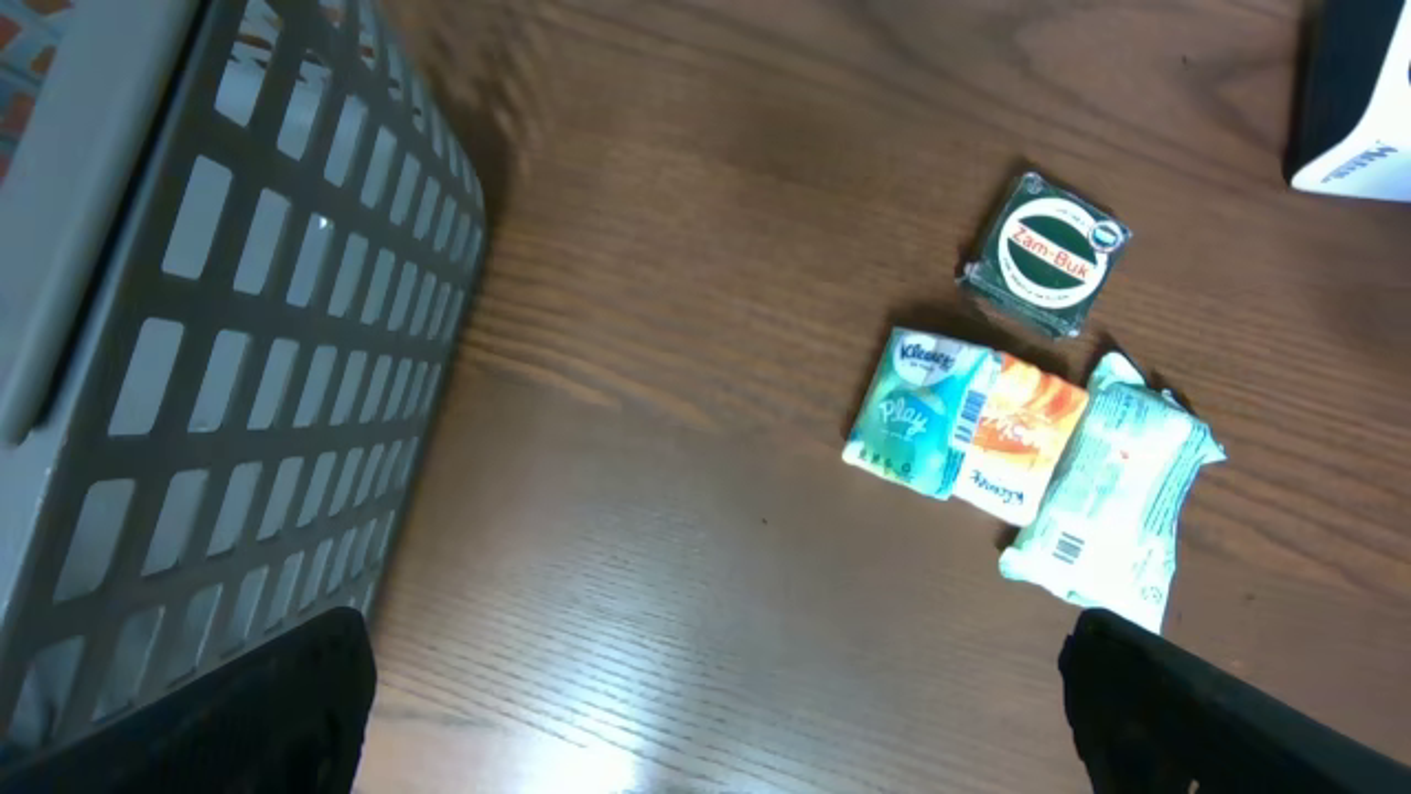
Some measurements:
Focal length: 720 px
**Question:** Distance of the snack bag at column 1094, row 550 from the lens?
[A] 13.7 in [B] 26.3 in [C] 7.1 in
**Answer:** A

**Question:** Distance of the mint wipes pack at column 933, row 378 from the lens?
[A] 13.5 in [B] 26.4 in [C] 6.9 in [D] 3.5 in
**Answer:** A

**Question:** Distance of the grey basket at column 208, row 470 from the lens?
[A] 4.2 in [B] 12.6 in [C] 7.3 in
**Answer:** C

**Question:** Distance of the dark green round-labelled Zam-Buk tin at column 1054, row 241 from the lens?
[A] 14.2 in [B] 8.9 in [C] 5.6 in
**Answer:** A

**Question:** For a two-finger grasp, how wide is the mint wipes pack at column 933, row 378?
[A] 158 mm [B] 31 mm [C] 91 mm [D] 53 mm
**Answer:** D

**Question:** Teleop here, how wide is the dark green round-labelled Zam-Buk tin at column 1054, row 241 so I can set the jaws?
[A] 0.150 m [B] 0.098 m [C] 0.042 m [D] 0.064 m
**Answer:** D

